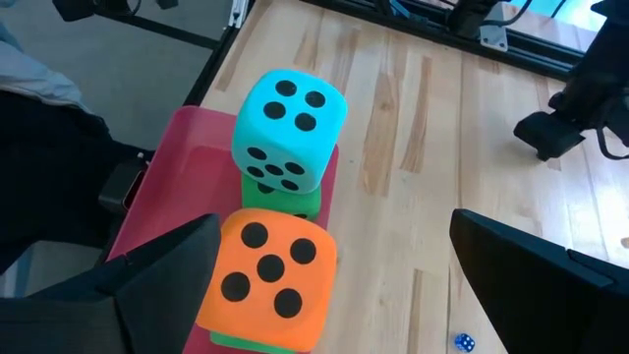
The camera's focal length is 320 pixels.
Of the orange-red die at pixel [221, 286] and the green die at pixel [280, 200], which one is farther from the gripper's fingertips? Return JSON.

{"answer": "green die"}

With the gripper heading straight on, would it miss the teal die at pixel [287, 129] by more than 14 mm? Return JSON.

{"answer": true}

